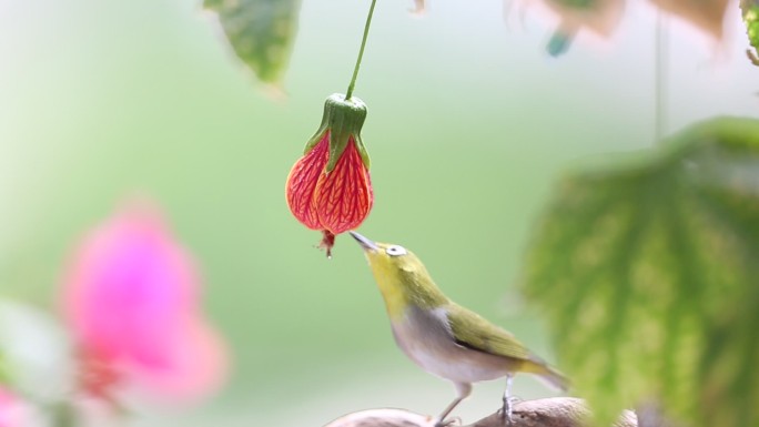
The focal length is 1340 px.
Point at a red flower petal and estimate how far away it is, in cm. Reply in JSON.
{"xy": [306, 183], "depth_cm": 50.3}
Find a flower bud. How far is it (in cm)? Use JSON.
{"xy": [333, 173], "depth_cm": 50.4}
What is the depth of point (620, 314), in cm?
36.5
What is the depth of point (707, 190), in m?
0.360
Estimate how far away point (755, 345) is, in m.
0.353
